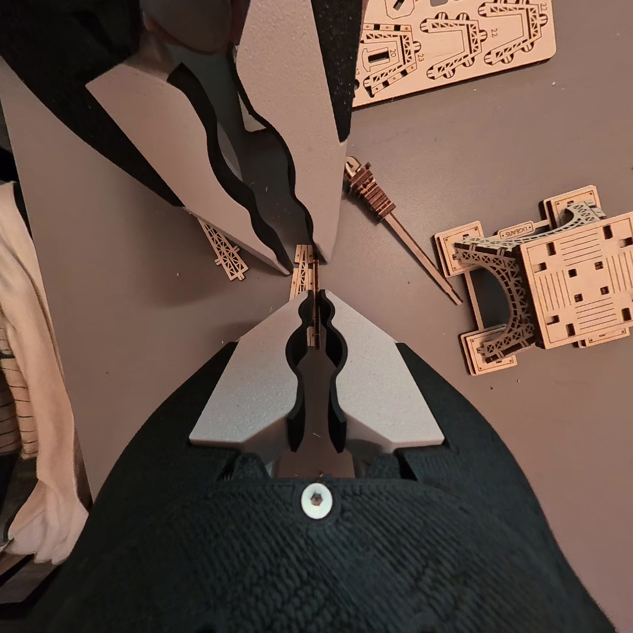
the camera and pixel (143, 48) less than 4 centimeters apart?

No

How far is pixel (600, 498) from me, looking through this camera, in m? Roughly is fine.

The depth is 0.16 meters.

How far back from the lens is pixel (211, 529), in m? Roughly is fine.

The camera is 0.05 meters from pixel (211, 529).

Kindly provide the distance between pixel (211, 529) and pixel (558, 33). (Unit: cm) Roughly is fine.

Approximately 25 centimeters.

